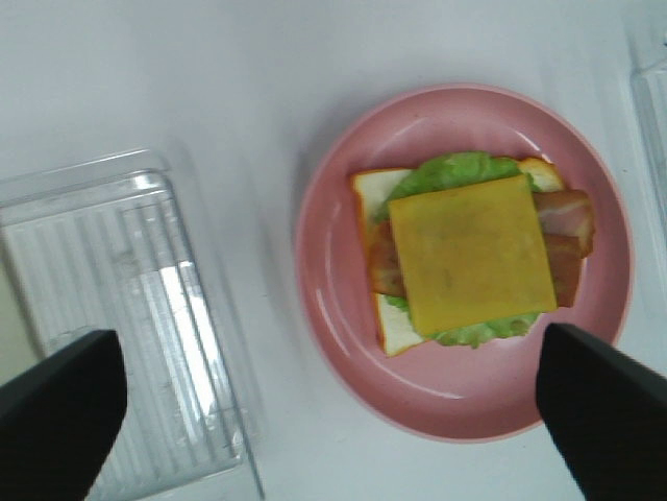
How far apart are the point at x=510, y=311 and the point at x=29, y=146 in real space, point to point?
1) 172 mm
2) 288 mm
Answer: 2) 288 mm
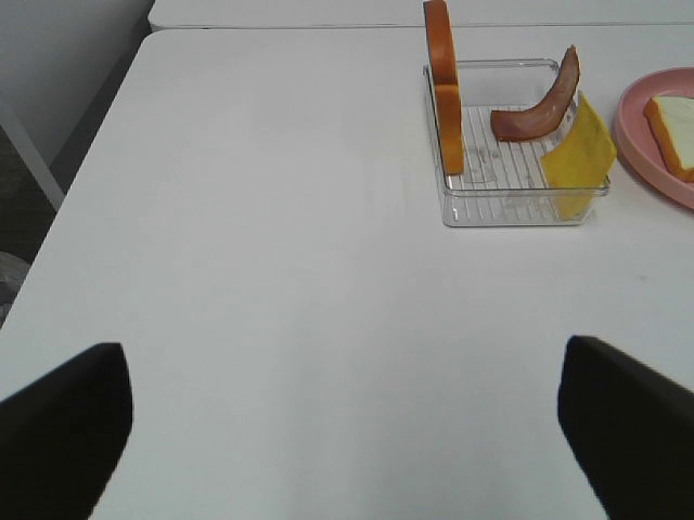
How far apart are the point at x=274, y=332 and the point at x=511, y=462 in real space, point to point?
1) 359 mm
2) 184 mm
3) 701 mm
4) 94 mm
Answer: 2) 184 mm
